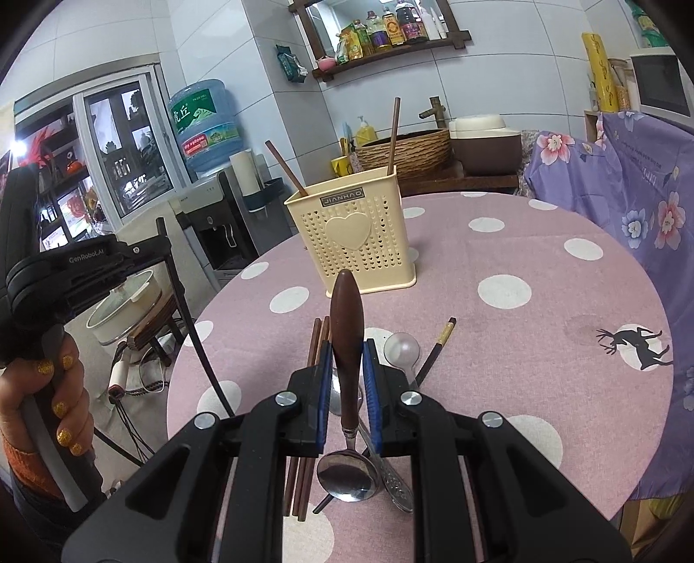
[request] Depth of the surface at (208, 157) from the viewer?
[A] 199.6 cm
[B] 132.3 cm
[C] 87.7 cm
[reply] C
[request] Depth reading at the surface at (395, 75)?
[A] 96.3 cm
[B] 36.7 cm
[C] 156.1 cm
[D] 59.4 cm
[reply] A
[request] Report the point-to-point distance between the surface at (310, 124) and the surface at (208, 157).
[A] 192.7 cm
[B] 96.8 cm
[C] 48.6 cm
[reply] C
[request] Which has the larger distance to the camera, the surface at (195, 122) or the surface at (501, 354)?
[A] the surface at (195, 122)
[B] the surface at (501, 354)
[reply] A
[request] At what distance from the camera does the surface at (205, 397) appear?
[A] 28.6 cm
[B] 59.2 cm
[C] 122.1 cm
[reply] A
